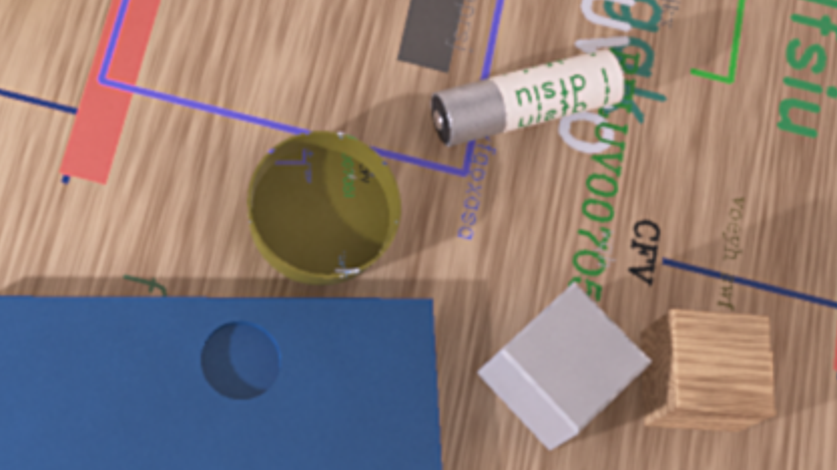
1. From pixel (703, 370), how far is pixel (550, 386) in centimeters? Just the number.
5.5
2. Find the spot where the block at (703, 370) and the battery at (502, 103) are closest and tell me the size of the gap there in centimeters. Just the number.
8.5
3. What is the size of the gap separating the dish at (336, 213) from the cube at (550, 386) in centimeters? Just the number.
5.3
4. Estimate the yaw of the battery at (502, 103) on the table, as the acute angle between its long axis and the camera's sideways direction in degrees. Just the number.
19
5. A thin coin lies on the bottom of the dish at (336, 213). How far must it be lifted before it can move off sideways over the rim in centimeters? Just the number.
1.2
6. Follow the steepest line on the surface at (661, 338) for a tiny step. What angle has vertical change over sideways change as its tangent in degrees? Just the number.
90
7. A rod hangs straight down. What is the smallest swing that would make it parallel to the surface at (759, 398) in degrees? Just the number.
90
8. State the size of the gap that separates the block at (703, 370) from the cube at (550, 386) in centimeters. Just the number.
0.9
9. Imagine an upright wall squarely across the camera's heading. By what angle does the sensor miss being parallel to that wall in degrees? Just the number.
69
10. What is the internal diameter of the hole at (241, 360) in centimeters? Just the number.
2.8
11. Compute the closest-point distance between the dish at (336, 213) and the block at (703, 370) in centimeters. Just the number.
9.7
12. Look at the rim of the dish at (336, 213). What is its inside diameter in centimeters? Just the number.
5.3
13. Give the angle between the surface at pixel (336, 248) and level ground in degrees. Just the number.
0
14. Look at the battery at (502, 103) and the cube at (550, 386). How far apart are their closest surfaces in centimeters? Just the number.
6.7
